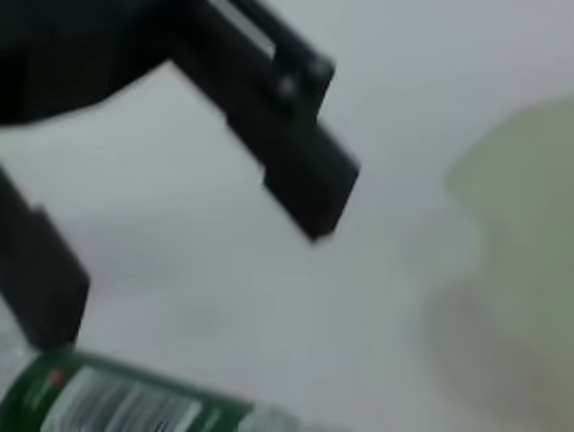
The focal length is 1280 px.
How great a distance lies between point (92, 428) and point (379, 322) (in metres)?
0.16

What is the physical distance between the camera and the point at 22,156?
0.52 meters

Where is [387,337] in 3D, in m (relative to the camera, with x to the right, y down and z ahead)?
(0.033, 0.040, 0.430)

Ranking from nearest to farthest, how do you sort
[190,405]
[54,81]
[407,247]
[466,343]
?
[54,81], [190,405], [466,343], [407,247]

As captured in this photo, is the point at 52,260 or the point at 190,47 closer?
the point at 52,260

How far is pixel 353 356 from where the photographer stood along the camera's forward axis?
0.42 metres

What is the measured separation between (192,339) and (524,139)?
13.0 centimetres

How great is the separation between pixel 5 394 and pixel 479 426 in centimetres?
15.5

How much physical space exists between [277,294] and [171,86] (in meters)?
0.17

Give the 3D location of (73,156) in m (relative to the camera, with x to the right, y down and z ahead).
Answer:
(-0.087, -0.024, 0.520)

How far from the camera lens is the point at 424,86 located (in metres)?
0.59

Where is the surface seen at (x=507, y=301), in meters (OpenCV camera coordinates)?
(0.067, 0.026, 0.398)

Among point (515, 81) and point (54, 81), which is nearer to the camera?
point (54, 81)

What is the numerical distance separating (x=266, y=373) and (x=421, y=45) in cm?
27.1

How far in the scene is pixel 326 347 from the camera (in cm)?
42.2

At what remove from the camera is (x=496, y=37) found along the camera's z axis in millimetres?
646

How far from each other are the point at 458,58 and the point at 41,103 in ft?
1.24

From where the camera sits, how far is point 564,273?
435 mm

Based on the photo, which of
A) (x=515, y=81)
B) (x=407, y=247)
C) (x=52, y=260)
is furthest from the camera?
(x=515, y=81)

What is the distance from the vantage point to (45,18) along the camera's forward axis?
0.26 metres

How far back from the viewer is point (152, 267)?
0.46 meters

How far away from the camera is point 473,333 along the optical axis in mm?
435

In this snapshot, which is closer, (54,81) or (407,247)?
(54,81)
